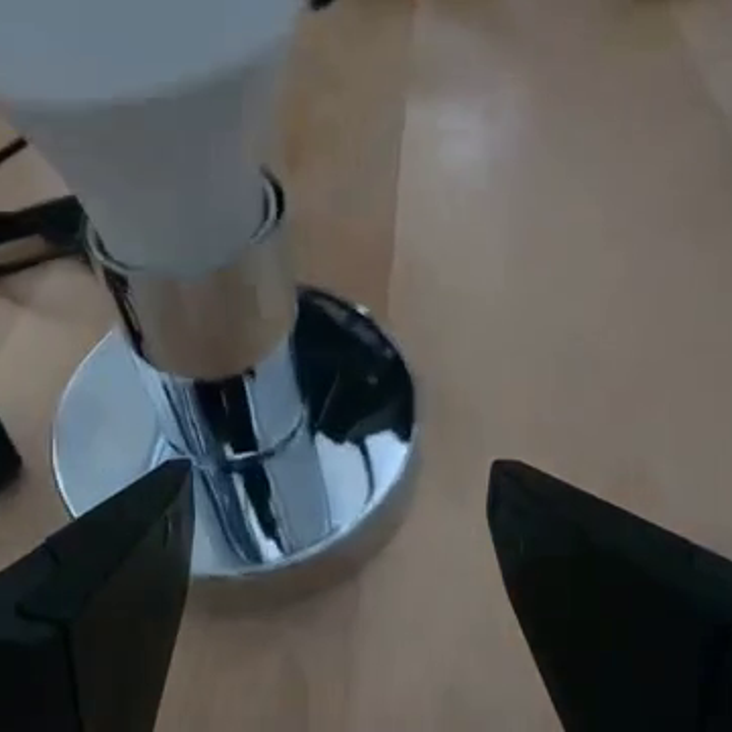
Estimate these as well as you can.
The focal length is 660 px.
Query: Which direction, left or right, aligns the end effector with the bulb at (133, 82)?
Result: Left
